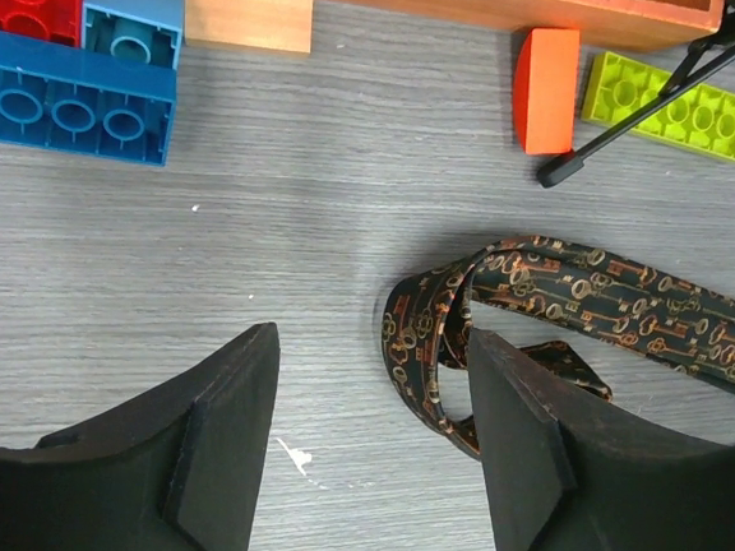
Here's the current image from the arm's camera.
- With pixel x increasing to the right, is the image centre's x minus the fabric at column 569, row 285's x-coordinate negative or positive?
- negative
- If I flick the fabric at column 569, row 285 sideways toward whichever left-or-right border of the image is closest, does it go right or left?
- right
